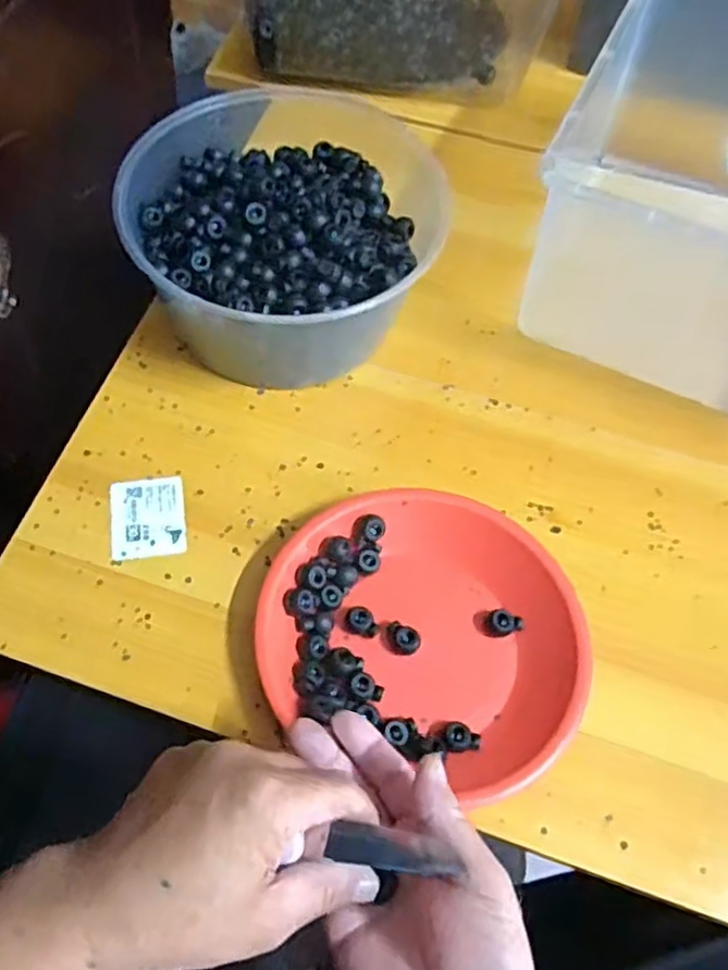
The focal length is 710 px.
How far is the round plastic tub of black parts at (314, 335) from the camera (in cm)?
53.6
